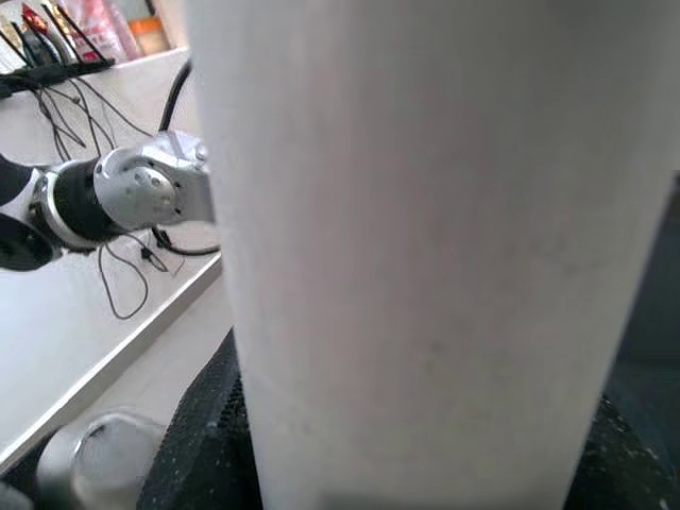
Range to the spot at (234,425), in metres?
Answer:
0.064 metres.
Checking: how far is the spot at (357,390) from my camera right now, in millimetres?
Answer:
56 millimetres.
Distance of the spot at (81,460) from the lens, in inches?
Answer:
12.8 inches.
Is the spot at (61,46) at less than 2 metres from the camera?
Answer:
Yes.
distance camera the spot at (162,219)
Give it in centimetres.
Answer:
31.5 centimetres.
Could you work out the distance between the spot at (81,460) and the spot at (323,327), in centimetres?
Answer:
36.6 centimetres.
